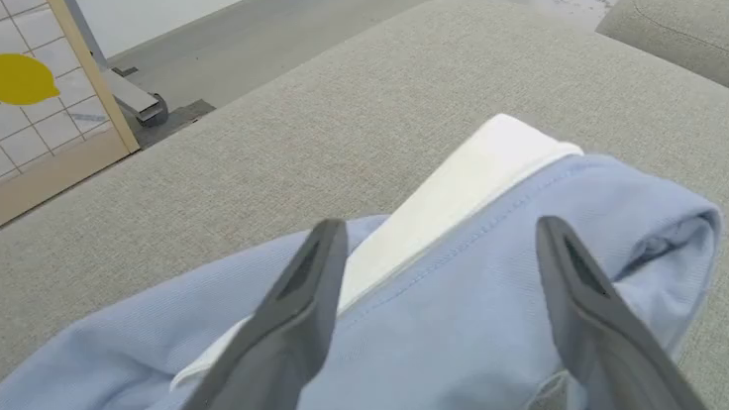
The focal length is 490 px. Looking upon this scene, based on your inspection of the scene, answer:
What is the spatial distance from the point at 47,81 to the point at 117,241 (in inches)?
22.41

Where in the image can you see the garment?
(425,356)

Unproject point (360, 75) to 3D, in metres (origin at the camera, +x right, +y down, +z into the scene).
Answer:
(-0.003, -0.116, 0.432)

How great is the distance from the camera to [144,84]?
1.044 meters

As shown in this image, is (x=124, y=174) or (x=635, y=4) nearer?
(x=124, y=174)

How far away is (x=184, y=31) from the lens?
3.695ft

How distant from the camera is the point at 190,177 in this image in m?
0.347

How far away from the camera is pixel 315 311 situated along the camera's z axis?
3.32 inches

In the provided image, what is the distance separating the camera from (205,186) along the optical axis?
13.37 inches

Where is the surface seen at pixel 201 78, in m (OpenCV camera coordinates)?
(-0.342, -0.269, 1.063)

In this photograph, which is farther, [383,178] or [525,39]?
[525,39]

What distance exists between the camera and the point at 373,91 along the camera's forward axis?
0.411 m

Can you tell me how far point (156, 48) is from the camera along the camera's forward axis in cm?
106.3

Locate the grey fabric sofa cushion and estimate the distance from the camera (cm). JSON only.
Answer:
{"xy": [404, 57], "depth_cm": 44.9}

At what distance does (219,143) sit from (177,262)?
4.50 inches

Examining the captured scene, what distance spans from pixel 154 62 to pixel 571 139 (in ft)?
3.162

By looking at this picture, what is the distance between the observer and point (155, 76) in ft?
3.497

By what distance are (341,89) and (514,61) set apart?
16.8cm

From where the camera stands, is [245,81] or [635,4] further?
[245,81]
